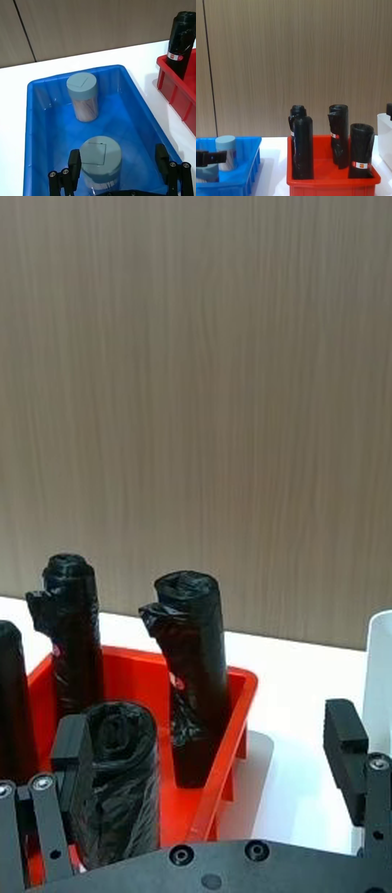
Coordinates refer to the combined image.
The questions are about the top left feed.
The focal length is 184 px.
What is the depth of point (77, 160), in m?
0.164
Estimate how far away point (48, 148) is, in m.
0.300
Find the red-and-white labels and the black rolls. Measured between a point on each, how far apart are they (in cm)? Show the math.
Red-and-white labels: pixel (173, 55), depth ≈ 33.2 cm
Black rolls: pixel (183, 34), depth ≈ 29.6 cm
Gap across the image ≈ 2.7 cm
Depth gap = 33.2 − 29.6 = 3.6 cm
Straight-line distance = √(gap across the image² + depth gap²) = √(2.7² + 3.6²) = 4.5 cm
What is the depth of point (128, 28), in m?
0.520
